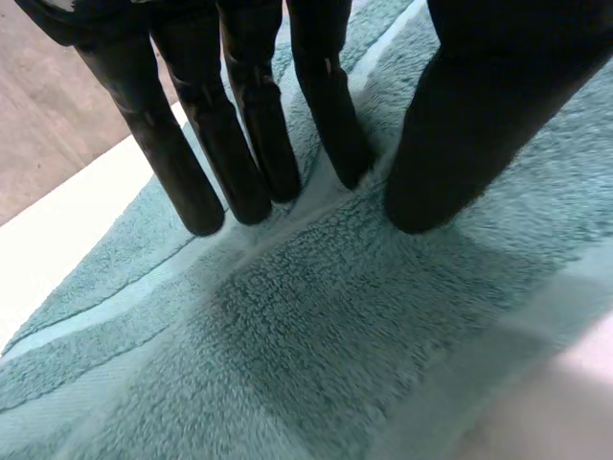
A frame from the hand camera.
I want the depth gap: how far behind the spot at pixel (82, 206) is the spot at pixel (11, 148) (cm)? A rough figure will do. Digits only.

14

depth from camera for the spot at pixel (100, 98)
Report lengths in cm. A rough figure will do. Digits only.

60

What's the camera depth reading for the spot at pixel (33, 201) (cm)? A rough figure will do. Digits only.

57

How far do you reckon the spot at pixel (82, 206) is from the spot at pixel (11, 148) (cm)? A rough figure will do. Digits only.

26

